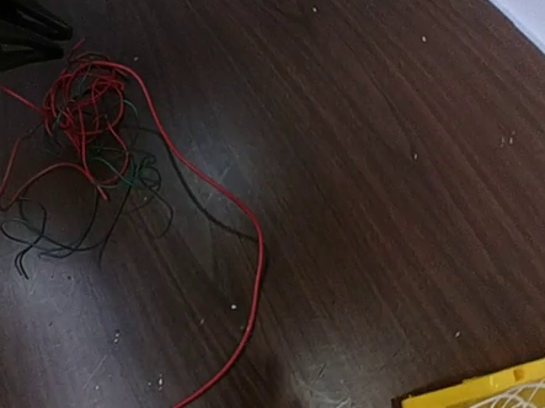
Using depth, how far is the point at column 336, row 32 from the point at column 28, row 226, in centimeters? Approximately 35.5 cm.
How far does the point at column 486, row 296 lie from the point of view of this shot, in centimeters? Approximately 27.9 cm.
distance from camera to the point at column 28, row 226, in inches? Approximately 12.9 in.
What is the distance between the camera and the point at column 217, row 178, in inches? Approximately 13.2 in.
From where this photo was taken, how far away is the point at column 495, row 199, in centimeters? Approximately 31.3 cm.
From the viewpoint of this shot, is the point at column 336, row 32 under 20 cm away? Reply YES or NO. NO.
